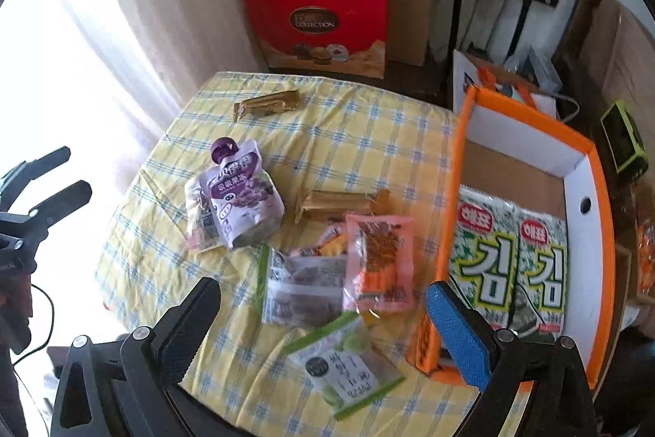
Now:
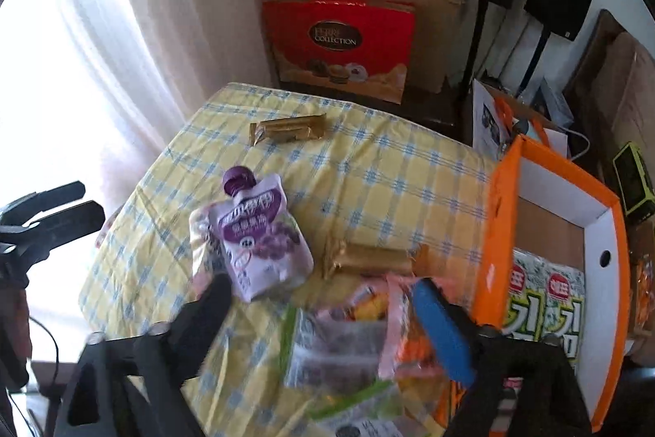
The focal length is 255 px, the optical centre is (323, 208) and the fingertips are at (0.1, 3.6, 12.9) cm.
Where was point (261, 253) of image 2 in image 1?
[240, 203]
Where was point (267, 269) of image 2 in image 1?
[244, 215]
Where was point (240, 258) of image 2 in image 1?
[223, 209]
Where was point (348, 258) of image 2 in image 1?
[314, 203]
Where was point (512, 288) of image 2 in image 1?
[479, 229]
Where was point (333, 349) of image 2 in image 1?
[298, 279]
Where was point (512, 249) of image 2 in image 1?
[462, 187]
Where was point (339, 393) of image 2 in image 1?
[308, 326]
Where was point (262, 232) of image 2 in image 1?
[242, 188]
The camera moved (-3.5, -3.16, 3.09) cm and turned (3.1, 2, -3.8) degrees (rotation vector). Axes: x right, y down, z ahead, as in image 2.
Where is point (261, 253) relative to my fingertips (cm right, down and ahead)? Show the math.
Same point in image 1: (240, 203)
Lens distortion: small
Without the rotation = (240, 203) rotated by (-3.1, -2, 3.8) degrees = (230, 211)
Shift in y = 211 − 253 = -42 px
Pixels from centre = 211 − 208 = 3 px
Depth = (focal length × move down − pixels from centre × move ahead) ÷ shift = (255 × (-3.16) − 3 × 3.09) ÷ (-42) = (-805.8 − 9.27) ÷ (-42) = -815.07 ÷ (-42) = 19.4 cm
Right of the camera ≈ -4.8 cm
Down from the camera ≈ 3.6 cm
Offset = (right, down, depth) − fingertips = (-4.8, 3.6, 19.4) − (0.1, 3.6, 12.9) = (-4.9, 0.0, 6.5) cm
Between the fingers? no
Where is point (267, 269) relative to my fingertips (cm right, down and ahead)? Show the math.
Same point in image 1: (244, 215)
Lens distortion: small
Without the rotation = (244, 215) rotated by (-3.1, -2, 3.8) degrees = (233, 223)
Shift in y = 223 − 269 = -46 px
Pixels from centre = 223 − 208 = 15 px
Depth = (focal length × move down − pixels from centre × move ahead) ÷ shift = (255 × (-3.16) − 15 × 3.09) ÷ (-46) = (-805.8 − 46.35) ÷ (-46) = -852.15 ÷ (-46) = 18.5 cm
Right of the camera ≈ -4.2 cm
Down from the camera ≈ 4.6 cm
Offset = (right, down, depth) − fingertips = (-4.2, 4.6, 18.5) − (0.1, 3.6, 12.9) = (-4.3, 1.0, 5.6) cm
Between the fingers? no
